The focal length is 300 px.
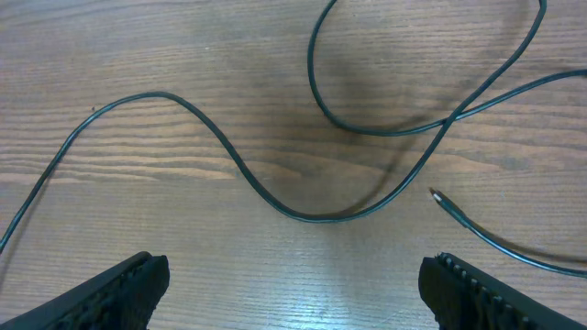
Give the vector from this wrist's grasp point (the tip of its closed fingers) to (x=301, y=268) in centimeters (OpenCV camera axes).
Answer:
(0.5, 4.9, 14.5)

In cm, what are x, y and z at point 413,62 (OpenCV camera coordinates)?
(10.5, -9.2, 26.6)

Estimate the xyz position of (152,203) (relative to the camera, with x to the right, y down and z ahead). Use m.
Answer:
(-0.131, 0.035, 0.271)

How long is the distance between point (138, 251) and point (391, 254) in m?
0.217

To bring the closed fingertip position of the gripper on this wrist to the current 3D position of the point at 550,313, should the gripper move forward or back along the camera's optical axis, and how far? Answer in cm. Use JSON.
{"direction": "back", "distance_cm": 3.3}

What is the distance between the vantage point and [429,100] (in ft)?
0.840

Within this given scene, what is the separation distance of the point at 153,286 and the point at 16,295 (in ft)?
0.919

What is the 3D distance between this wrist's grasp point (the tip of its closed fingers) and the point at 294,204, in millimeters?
157

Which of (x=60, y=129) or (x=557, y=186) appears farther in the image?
(x=60, y=129)

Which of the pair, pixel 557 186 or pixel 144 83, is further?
pixel 144 83

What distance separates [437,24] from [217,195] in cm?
25.4

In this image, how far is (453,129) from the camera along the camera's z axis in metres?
0.248

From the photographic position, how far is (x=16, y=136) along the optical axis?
1.020 ft

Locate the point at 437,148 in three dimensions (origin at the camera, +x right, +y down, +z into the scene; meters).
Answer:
(0.117, -0.015, 0.246)

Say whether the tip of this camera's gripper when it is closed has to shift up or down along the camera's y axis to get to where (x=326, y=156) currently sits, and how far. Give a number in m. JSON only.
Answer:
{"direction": "up", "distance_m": 0.042}

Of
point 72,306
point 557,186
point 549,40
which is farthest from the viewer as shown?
point 549,40

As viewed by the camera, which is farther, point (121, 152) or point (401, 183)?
point (121, 152)

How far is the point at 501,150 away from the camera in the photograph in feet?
0.782

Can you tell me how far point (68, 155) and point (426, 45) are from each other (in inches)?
14.23

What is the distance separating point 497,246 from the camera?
22.2cm

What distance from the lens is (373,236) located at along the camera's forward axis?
0.238m

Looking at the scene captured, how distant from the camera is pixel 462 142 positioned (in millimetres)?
244

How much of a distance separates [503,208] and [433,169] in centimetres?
5.9

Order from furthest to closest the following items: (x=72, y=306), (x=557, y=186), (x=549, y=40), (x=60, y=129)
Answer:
(x=60, y=129), (x=549, y=40), (x=557, y=186), (x=72, y=306)

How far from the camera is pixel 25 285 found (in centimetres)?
27.2

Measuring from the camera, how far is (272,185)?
0.259m

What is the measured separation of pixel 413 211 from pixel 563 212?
0.109 m
